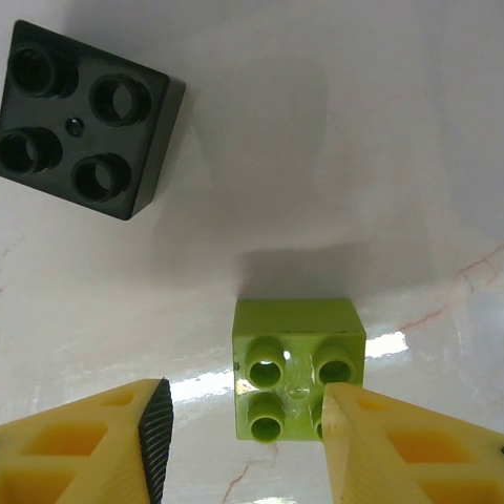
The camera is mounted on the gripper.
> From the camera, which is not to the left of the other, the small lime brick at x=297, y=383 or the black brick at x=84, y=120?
the small lime brick
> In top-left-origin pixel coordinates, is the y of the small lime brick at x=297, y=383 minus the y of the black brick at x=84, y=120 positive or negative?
positive
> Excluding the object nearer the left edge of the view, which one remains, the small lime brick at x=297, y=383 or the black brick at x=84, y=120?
the small lime brick
